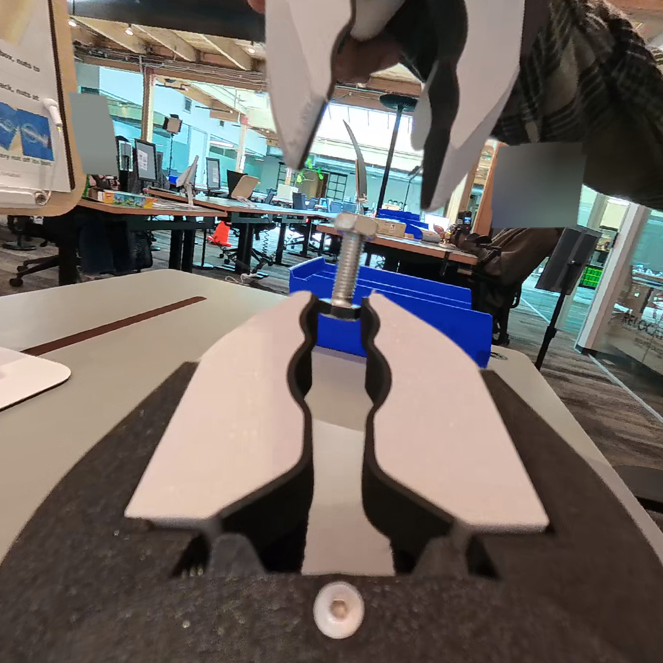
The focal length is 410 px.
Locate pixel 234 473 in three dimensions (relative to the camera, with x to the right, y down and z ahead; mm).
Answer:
(-17, 24, 70)

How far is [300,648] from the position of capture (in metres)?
0.046

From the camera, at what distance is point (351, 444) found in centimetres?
36.2

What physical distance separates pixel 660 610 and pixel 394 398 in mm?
50

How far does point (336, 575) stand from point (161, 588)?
2.2 cm

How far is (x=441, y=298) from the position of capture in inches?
27.94

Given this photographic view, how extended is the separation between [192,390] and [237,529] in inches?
1.27

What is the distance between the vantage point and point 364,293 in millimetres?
542

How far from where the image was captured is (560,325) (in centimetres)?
491.7

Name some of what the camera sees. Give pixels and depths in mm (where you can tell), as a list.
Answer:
- nut [344, 310]: 136 mm
- grey table [150, 314]: 589 mm
- blue bin [424, 314]

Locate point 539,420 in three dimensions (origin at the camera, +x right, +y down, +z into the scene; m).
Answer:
(0.042, 0.018, 0.081)

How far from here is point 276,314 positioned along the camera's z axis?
11.2cm

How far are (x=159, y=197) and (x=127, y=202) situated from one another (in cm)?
111.8

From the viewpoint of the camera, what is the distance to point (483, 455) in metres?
0.073

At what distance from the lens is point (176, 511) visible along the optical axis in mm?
64
